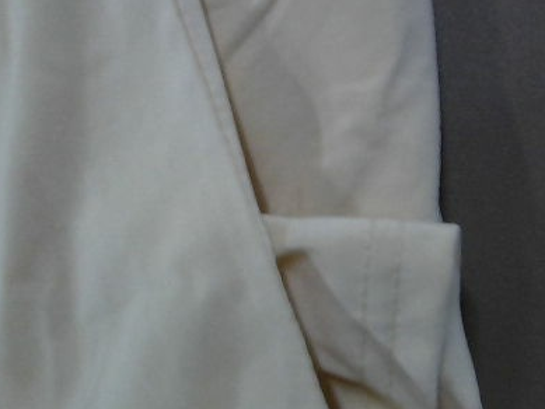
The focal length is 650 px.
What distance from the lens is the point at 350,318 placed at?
0.155 meters

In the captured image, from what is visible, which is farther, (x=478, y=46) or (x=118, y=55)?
(x=118, y=55)

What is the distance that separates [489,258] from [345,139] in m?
0.046

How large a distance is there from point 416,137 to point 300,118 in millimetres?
30

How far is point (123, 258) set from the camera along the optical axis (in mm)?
176

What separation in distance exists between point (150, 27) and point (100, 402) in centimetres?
10.1

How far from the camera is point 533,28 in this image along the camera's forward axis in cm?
14.8

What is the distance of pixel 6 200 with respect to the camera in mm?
186

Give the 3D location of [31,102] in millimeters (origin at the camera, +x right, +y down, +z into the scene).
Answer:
(-66, -28, 180)

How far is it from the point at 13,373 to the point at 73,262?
36 mm

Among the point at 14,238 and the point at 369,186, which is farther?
the point at 14,238

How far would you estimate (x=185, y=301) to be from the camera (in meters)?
0.166

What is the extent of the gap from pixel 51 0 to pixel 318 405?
127 millimetres

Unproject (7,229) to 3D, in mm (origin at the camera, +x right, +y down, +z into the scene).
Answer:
(-74, 7, 187)

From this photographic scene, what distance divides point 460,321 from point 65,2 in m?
0.131

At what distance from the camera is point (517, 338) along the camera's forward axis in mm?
157

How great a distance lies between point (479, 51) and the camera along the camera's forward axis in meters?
0.152

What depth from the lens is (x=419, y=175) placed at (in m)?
0.156

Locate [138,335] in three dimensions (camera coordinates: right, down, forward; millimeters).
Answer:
(-35, 34, 172)

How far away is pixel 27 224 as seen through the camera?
0.608 feet
